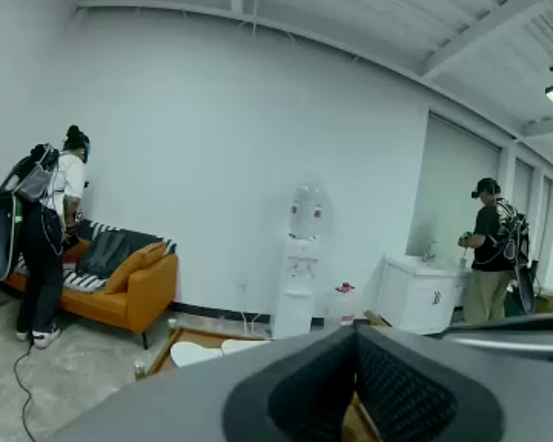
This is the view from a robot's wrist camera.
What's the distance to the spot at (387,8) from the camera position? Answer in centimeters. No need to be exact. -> ~131 cm
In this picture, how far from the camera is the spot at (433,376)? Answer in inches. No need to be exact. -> ~2 in
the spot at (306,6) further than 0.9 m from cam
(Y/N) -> Y
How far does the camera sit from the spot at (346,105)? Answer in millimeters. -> ~1974 mm
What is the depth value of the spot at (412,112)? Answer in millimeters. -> ~1994 mm
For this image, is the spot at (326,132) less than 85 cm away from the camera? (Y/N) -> N
